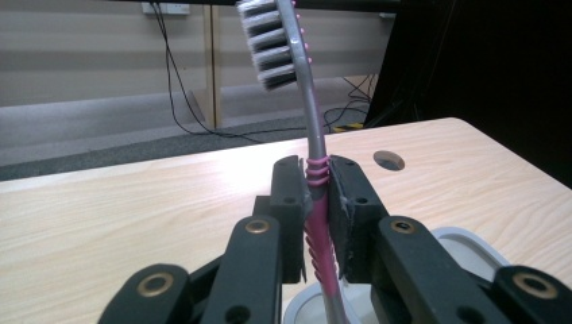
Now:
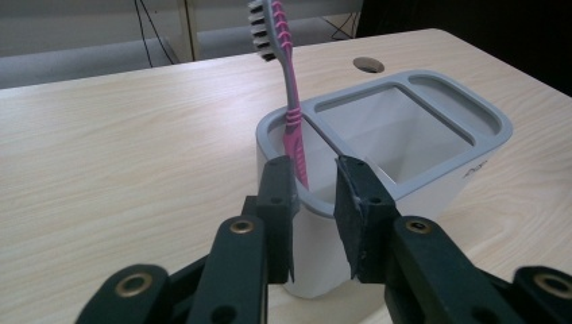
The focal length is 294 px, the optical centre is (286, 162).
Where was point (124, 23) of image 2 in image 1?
[154, 77]
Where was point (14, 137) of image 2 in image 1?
[36, 235]
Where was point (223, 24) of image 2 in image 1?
[245, 81]
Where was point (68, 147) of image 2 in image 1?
[86, 251]
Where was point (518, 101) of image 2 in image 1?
[545, 211]
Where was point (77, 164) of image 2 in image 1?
[93, 272]
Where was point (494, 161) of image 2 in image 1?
hidden
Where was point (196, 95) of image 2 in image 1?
[217, 191]
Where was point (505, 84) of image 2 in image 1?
[529, 188]
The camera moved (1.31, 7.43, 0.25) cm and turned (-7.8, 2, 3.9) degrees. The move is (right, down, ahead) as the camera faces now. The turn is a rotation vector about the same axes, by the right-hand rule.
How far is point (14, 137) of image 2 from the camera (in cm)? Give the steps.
Same point in image 1: (36, 235)
Lens distortion: small
Without the rotation = (36, 235) rotated by (7.8, -2, -3.9) degrees = (30, 212)
Disparity in y = 212 - 137 = 75 px
Pixels from centre = 212 - 162 = 50 px
Depth = (focal length * move down - pixels from centre * move ahead) / disparity = (294 * 7.43 - 50 * 0.25) / 75 = (2184.42 - 12.5) / 75 = 2171.92 / 75 = 29.0 cm
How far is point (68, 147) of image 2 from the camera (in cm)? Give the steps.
Same point in image 1: (86, 251)
Lens distortion: small
Without the rotation = (86, 251) rotated by (7.8, -2, -3.9) degrees = (83, 224)
Disparity in y = 224 - 147 = 77 px
Pixels from centre = 224 - 162 = 62 px
Depth = (focal length * move down - pixels from centre * move ahead) / disparity = (294 * 7.43 - 62 * 0.25) / 77 = (2184.42 - 15.5) / 77 = 2168.92 / 77 = 28.2 cm
